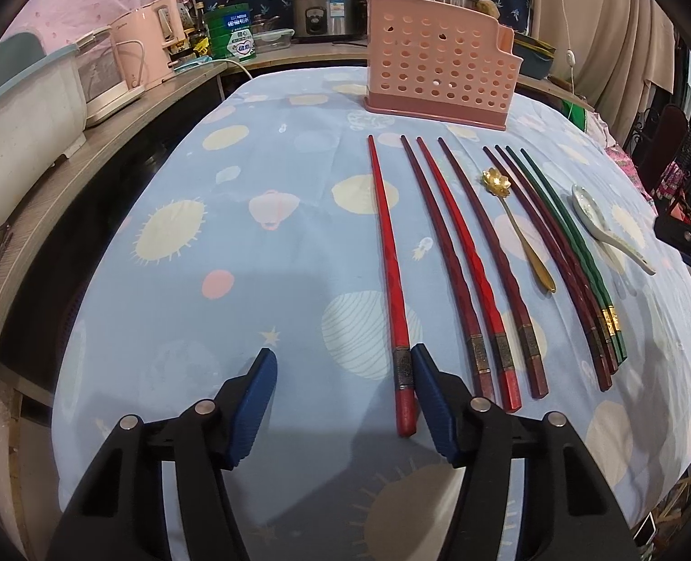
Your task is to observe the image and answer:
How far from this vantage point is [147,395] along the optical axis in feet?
0.350

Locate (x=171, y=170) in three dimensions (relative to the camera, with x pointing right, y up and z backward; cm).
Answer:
(-17.3, 11.0, -22.4)

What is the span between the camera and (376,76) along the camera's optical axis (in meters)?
0.243

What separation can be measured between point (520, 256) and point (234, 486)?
0.202 metres

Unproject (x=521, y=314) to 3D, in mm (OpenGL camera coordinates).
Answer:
(95, -19, -129)

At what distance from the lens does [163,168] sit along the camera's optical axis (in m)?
0.231

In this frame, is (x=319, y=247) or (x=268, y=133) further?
(x=268, y=133)

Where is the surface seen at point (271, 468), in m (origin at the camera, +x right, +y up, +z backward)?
(-0.030, -0.077, -0.093)

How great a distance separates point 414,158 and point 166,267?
8.06 inches

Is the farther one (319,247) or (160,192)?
(160,192)

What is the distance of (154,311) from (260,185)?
11.8cm

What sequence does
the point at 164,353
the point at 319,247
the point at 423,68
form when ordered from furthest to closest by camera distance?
the point at 423,68 → the point at 319,247 → the point at 164,353

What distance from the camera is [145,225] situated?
17.8cm

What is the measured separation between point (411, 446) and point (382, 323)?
0.193ft

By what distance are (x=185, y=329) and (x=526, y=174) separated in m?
0.298

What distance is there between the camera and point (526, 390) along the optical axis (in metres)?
0.108

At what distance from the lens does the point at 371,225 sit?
0.554ft

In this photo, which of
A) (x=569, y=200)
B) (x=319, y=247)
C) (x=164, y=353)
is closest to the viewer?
(x=164, y=353)

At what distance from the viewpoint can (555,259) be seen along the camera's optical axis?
0.500 ft

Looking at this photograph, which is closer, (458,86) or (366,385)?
(366,385)

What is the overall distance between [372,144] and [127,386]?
0.836 feet

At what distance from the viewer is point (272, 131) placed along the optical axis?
0.249m

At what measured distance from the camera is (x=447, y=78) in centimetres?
23.2
